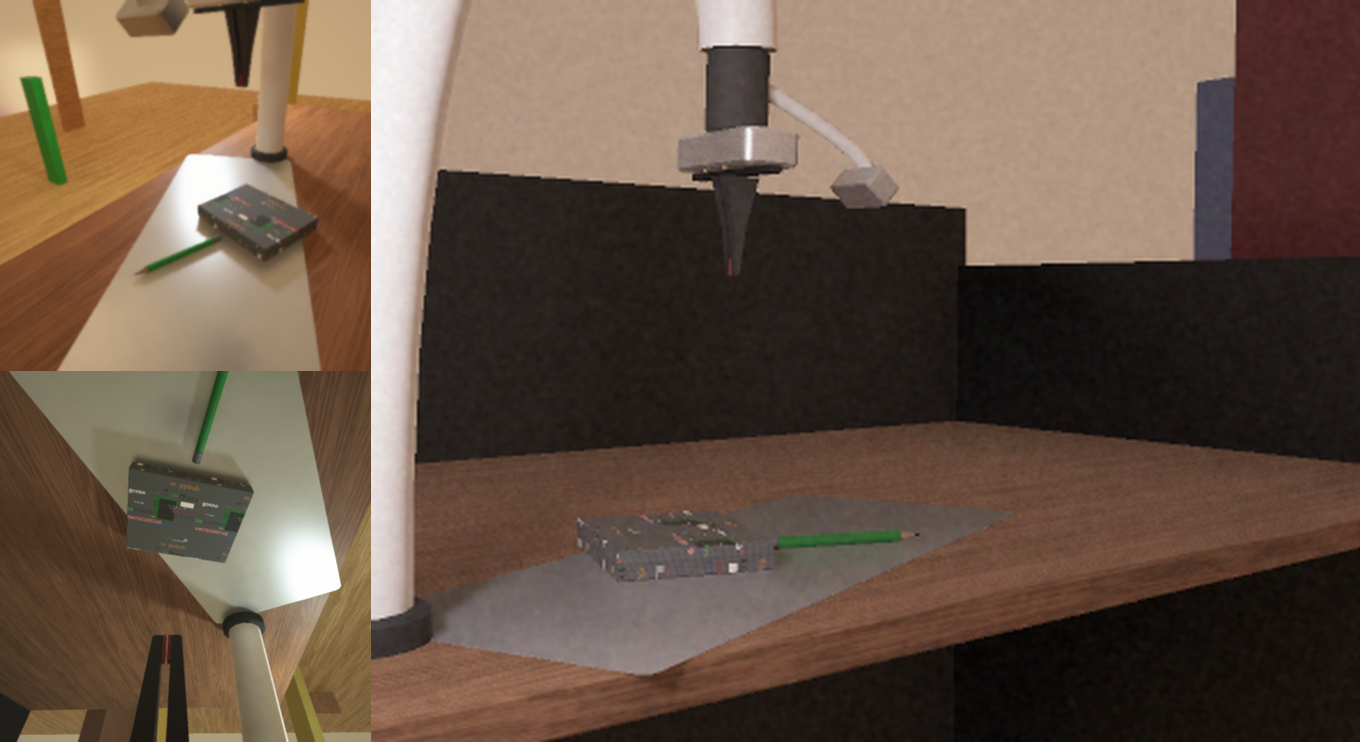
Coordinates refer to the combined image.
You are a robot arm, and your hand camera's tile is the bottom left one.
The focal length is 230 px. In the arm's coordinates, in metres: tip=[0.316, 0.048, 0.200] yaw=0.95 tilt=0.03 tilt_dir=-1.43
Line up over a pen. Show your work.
Pen: pixel (209, 415)
Spot straight below the gripper: (180, 481)
Gap right in the picture ≈ 0.033 m
Gap up in the picture ≈ 0.069 m
Picture right, in the arm's axes = (cos(yaw), sin(yaw)) = (cos(0.95), sin(0.95)) = (0.582, 0.813)
Picture up, in the arm's axes = (-sin(yaw), cos(yaw)) = (-0.813, 0.582)
Move = gap right · picture right + gap up · picture up = 0.033 · (0.582, 0.813) + 0.069 · (-0.813, 0.582) = (-0.037, 0.067) m
Goal = tip + move = (0.316, 0.048) + (-0.037, 0.067) = (0.279, 0.115) m
Length of the move = √((-0.037)² + 0.067²) = 0.077 m
Lined up before moving (within 0.02 m)? 0.077 ≥ 0.02, so no
